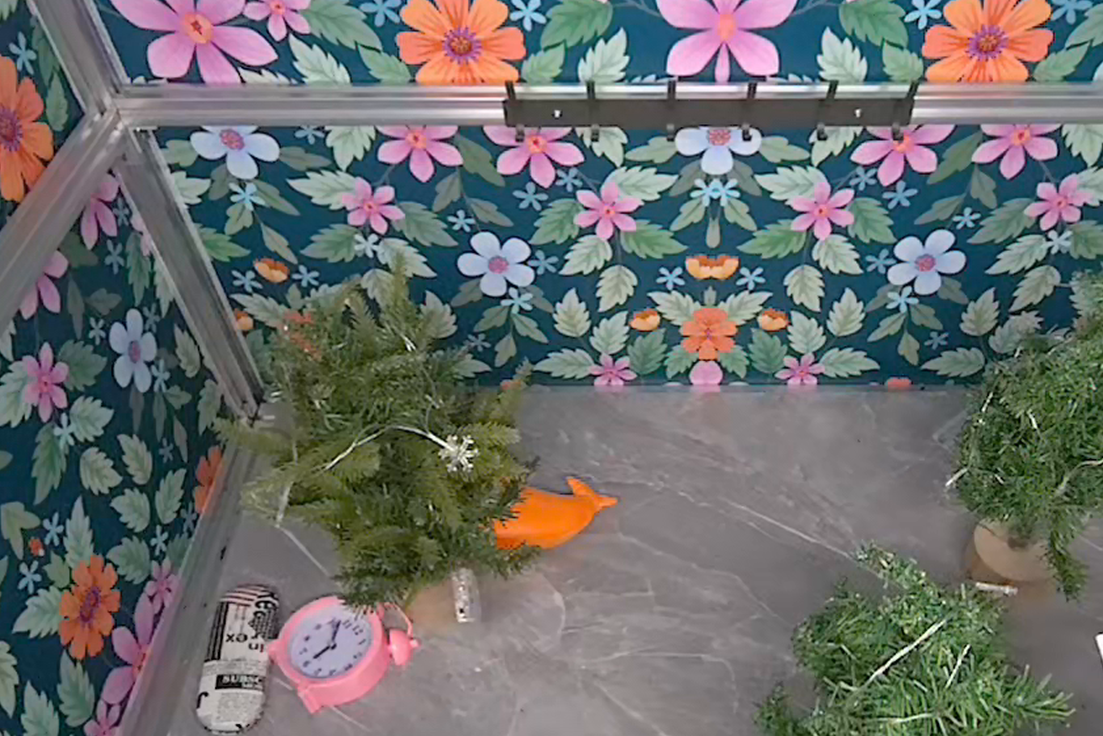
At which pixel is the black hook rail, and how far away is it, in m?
(518, 112), 0.934 m
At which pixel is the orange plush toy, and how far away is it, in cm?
(542, 517), 106.0 cm
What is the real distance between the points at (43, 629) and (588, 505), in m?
0.54
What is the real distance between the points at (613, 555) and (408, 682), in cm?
25.7
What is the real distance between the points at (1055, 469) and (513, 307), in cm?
65.2
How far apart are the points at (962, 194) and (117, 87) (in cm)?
87.1
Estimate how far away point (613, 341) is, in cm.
120.9
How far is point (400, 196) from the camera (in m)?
1.04
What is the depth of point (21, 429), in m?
0.86
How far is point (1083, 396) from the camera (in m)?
0.81
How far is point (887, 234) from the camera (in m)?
1.10
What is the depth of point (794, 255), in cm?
111.6
